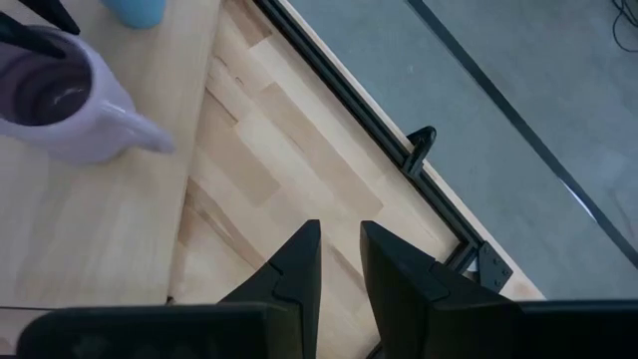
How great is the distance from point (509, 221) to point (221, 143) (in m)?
1.535

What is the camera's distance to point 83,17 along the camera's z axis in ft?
1.119

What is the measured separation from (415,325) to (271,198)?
345mm

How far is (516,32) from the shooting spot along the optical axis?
1.760m

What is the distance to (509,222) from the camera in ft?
4.975

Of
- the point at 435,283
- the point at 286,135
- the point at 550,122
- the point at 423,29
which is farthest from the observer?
the point at 550,122

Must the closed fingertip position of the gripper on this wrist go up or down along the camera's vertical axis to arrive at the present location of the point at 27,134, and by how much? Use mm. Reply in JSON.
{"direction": "up", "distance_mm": 50}

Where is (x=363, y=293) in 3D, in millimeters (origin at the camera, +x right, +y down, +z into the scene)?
(58, 146, 412)

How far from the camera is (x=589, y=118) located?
1.794m

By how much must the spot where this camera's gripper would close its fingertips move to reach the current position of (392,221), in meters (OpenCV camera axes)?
(0.090, 0.040, 0.330)

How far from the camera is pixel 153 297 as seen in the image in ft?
1.028

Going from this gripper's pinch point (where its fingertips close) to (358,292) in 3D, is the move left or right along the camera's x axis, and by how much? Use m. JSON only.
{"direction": "right", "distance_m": 0.041}

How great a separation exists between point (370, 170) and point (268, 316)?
0.417 metres

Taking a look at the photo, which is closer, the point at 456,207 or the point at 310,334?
the point at 310,334

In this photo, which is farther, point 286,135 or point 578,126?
point 578,126

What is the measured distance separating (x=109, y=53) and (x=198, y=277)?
0.859ft

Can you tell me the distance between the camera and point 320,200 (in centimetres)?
41.9

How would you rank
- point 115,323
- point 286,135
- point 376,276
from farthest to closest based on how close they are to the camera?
point 286,135 → point 376,276 → point 115,323

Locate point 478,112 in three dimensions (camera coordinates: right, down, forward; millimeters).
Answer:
(784, -325, 1581)

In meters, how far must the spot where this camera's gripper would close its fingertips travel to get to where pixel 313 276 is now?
0.040

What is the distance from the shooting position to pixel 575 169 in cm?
169.7

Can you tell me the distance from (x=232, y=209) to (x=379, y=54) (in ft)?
4.289

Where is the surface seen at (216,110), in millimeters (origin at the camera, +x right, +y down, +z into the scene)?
(-126, -85, 404)

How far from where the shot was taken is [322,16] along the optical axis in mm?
1440

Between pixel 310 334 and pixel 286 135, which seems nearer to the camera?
pixel 310 334

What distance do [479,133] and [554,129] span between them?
0.499m

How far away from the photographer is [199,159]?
1.276 ft
